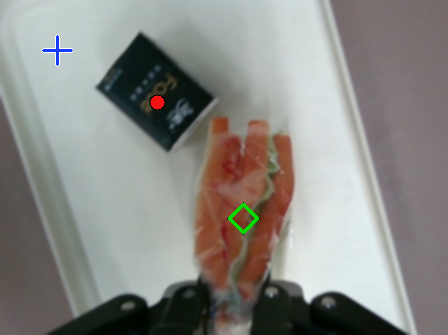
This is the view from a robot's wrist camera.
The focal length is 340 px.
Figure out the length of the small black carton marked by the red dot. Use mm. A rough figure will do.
Approx. 74mm
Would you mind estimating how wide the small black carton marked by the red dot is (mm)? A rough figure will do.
Approx. 51mm
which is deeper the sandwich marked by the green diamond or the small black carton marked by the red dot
The small black carton
